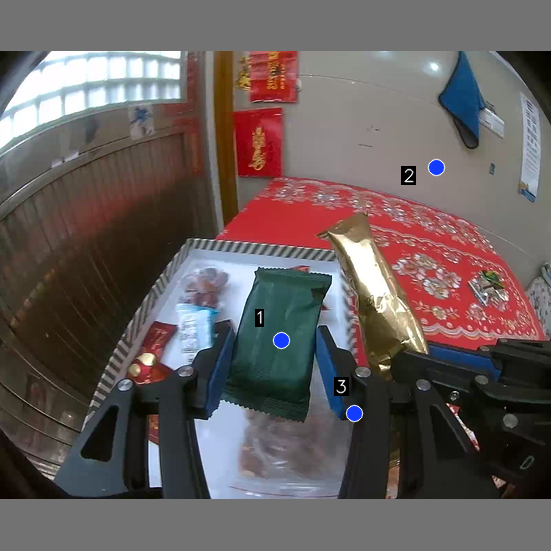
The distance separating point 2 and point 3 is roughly 833 mm.
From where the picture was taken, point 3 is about 63 mm away.
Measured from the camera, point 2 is 504 mm away.
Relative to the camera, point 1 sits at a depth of 116 mm.
